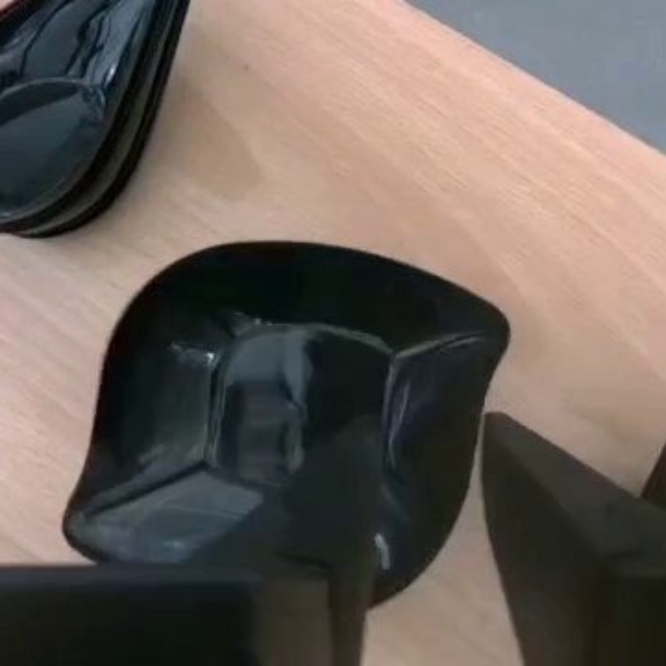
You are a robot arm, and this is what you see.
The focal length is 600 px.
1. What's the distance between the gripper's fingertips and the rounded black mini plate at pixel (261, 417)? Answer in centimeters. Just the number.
5
